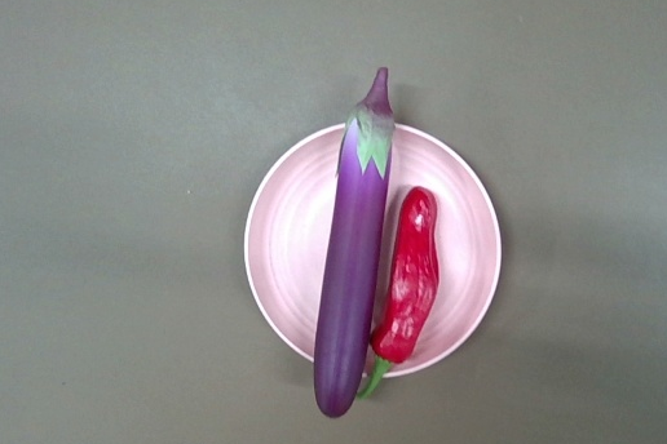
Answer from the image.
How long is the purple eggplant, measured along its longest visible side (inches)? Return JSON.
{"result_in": 9.7}
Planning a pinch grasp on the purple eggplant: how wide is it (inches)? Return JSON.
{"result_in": 1.4}
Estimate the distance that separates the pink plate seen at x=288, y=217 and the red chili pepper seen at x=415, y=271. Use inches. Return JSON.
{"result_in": 4.5}
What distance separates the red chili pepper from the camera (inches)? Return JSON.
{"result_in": 14.6}
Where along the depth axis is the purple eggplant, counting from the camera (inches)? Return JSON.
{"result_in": 14.0}
